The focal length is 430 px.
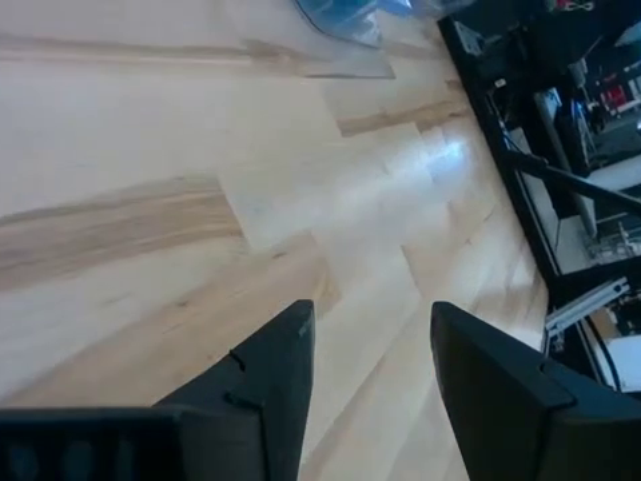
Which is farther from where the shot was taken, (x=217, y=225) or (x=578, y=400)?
(x=217, y=225)

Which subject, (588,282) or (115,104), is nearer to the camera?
(115,104)

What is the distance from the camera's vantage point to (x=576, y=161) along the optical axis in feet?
3.339

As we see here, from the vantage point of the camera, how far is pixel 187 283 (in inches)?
6.88

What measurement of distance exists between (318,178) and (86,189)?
151 mm

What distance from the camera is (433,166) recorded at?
48.0 centimetres

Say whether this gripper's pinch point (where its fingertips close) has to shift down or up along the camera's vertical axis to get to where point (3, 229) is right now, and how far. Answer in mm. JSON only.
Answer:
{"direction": "up", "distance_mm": 24}

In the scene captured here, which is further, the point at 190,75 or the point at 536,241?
the point at 536,241

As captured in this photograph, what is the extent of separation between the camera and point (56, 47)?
15.3cm

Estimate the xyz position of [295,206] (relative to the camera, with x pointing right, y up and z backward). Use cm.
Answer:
(-1.4, 1.9, -24.8)

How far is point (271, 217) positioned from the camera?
229mm

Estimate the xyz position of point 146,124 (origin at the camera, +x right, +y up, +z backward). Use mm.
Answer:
(-70, 46, -176)

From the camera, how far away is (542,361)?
0.072 metres

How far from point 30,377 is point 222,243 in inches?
3.52

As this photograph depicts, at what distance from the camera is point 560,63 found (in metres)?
0.608

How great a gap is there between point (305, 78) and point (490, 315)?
348 mm

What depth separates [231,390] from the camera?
6.2cm

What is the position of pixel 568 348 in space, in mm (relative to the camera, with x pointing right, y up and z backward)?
(428, -186, -725)

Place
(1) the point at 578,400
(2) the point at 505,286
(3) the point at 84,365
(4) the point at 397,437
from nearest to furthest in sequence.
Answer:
(1) the point at 578,400, (3) the point at 84,365, (4) the point at 397,437, (2) the point at 505,286

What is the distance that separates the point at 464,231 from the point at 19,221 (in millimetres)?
464

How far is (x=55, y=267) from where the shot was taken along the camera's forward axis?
13.5cm

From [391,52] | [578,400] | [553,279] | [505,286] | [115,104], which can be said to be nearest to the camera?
[578,400]

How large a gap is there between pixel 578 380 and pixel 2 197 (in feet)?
0.495

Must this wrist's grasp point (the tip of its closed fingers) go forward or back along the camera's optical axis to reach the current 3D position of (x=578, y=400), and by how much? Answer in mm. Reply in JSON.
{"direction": "back", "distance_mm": 50}

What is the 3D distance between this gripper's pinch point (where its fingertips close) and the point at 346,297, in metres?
0.162

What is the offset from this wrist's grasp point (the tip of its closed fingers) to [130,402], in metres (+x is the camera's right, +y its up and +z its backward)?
(-0.077, -0.033, -0.035)

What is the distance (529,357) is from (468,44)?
2.356 ft
